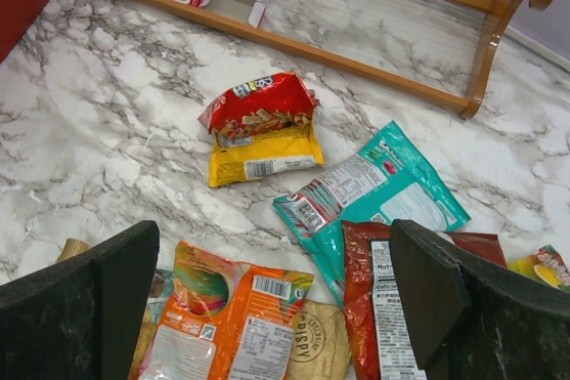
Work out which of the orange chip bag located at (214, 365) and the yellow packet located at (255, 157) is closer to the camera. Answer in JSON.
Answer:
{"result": "orange chip bag"}
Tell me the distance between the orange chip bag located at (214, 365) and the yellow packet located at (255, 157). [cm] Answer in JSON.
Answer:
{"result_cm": 20.2}
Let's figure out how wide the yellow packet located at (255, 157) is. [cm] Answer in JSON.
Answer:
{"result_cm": 4.3}
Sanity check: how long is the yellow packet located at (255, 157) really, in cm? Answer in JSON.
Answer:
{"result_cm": 11.9}
